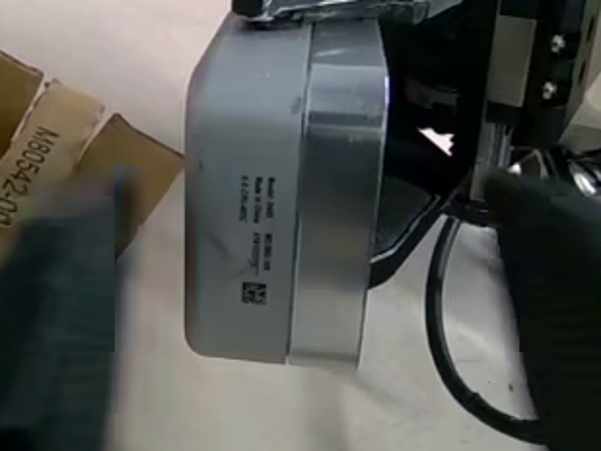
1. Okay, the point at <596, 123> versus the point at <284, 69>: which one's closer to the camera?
The point at <284, 69> is closest.
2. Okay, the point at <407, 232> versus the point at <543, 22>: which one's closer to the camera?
The point at <543, 22> is closest.
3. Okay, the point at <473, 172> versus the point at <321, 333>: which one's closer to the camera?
The point at <321, 333> is closest.
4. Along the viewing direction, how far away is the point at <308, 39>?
Close to 10.4 centimeters.
